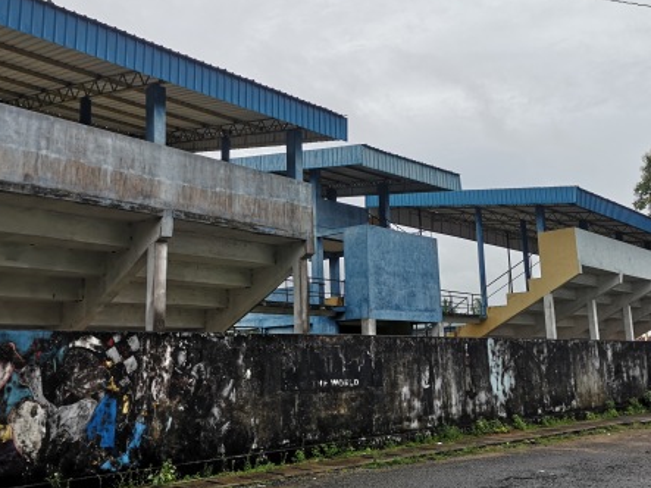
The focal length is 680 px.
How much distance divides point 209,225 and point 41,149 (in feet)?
12.7

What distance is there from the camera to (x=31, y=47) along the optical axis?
40.9ft

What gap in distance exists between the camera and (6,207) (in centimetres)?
1196

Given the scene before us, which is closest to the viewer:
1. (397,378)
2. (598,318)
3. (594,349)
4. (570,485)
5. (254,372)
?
(570,485)

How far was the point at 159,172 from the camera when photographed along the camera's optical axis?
43.8 ft

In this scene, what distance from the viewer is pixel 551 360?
16.8m

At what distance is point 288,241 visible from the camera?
16.3 m

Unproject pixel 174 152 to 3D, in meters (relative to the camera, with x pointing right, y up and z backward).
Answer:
(-3.04, 1.84, -13.67)

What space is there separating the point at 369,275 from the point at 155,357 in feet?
40.9

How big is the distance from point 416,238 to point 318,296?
152 inches

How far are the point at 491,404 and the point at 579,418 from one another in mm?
3942

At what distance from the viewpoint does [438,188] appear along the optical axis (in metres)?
25.0

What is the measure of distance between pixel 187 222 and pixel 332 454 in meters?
5.66

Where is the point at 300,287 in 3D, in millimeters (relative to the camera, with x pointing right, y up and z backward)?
(-595, -1027, -16221)

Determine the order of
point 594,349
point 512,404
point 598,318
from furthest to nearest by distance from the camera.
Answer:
point 598,318 → point 594,349 → point 512,404

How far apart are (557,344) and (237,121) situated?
969cm

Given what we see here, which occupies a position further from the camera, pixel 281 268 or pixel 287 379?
pixel 281 268

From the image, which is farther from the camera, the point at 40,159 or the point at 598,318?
the point at 598,318

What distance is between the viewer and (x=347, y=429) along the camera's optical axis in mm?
11628

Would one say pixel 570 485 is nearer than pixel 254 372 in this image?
Yes

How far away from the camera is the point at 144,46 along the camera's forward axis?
43.9 ft

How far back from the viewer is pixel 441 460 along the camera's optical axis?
11.0 metres

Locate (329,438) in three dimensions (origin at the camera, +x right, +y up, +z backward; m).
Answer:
(0.07, -3.21, -11.29)
